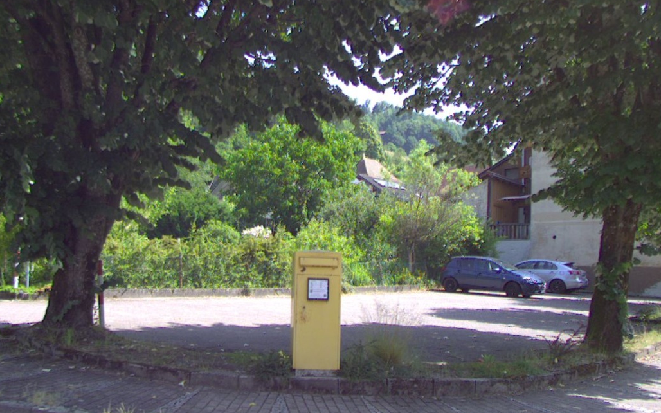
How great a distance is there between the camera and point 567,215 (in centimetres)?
3304

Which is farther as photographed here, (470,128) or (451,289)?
(451,289)

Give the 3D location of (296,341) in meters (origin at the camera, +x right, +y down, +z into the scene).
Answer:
(-0.35, 1.34, 6.57)

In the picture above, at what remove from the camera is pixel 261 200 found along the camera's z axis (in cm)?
4600

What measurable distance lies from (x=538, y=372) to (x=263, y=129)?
425 cm

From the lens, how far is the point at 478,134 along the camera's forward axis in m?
11.3

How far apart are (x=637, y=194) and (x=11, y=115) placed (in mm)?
8060

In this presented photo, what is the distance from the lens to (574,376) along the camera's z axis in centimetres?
816

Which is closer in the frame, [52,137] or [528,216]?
[52,137]

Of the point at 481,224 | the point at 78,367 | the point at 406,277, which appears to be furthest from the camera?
the point at 481,224

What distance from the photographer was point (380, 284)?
24141 mm

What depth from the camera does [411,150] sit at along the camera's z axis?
27.7 meters

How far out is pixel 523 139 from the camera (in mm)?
13037

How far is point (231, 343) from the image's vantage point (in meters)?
9.17

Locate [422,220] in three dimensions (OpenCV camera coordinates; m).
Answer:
(3.82, 0.61, 28.00)

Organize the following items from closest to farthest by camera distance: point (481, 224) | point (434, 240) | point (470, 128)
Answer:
point (470, 128), point (434, 240), point (481, 224)

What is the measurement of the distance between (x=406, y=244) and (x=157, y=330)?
1872 cm

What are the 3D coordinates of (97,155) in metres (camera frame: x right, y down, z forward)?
(-2.84, -0.62, 7.57)

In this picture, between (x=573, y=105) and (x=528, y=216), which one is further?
(x=528, y=216)

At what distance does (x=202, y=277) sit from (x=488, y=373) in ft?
39.1

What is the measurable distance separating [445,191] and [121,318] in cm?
1733

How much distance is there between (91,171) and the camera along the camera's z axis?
703cm

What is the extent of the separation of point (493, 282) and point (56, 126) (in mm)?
21864
